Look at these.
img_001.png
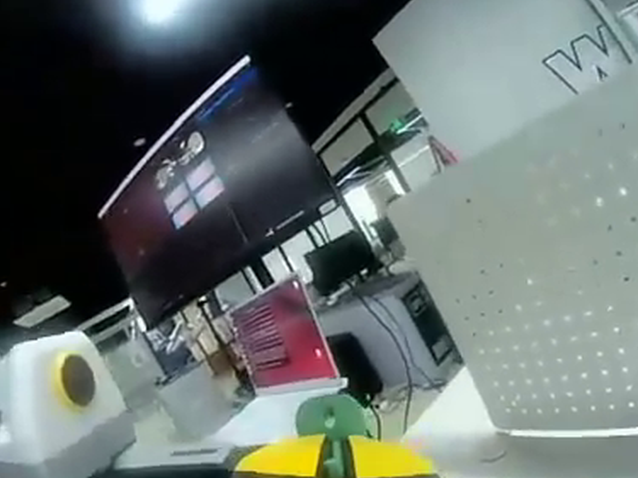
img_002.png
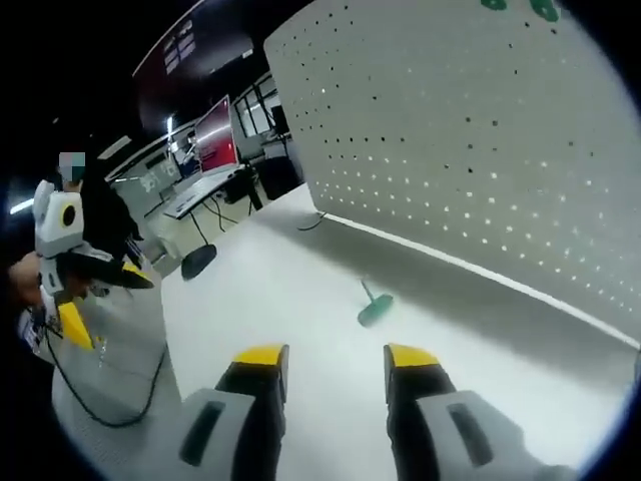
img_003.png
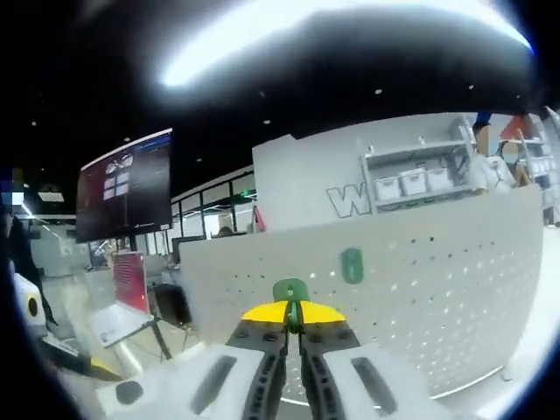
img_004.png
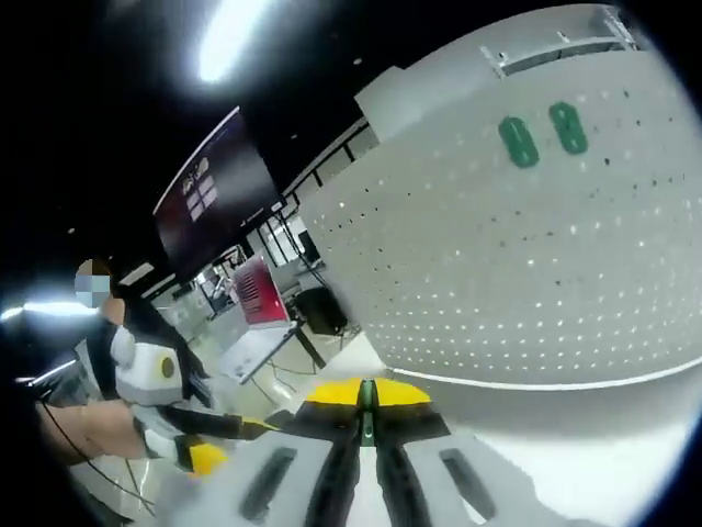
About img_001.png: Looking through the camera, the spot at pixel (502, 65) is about 2.25m away.
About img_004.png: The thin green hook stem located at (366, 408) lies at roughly 0.09m from the camera.
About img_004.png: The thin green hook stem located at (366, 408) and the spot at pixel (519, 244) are 0.19m apart.
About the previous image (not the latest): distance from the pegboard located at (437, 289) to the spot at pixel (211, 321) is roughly 0.40m
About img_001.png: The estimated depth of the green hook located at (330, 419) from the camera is 0.12m.
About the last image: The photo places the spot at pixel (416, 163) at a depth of 0.21m.
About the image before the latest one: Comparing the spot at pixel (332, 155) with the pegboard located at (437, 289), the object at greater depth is the spot at pixel (332, 155).
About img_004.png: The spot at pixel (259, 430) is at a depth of 0.20m.
